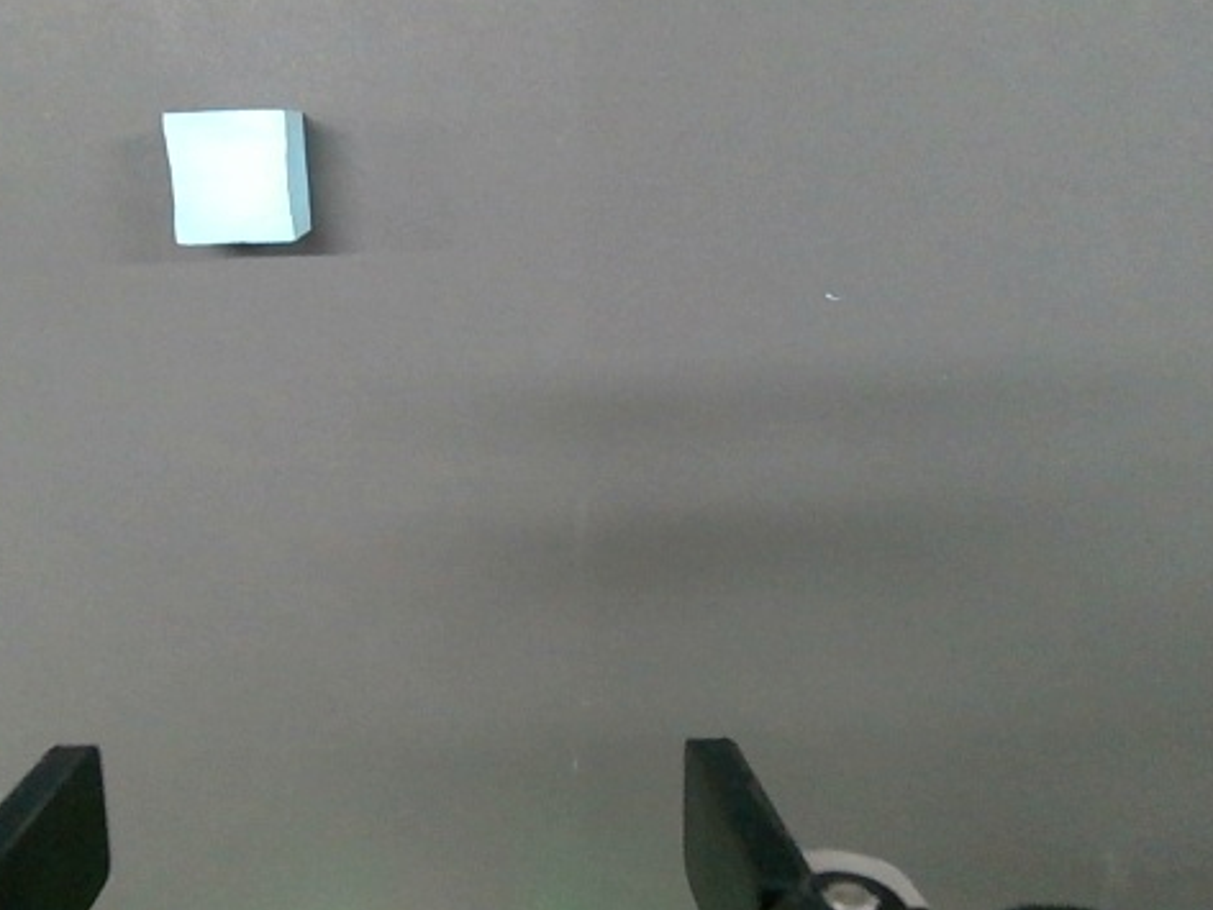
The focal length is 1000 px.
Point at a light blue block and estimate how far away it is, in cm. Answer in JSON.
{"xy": [234, 157], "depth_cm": 47.7}
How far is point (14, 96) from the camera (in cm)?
52.0
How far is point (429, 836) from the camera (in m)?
0.645
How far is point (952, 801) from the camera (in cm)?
63.9
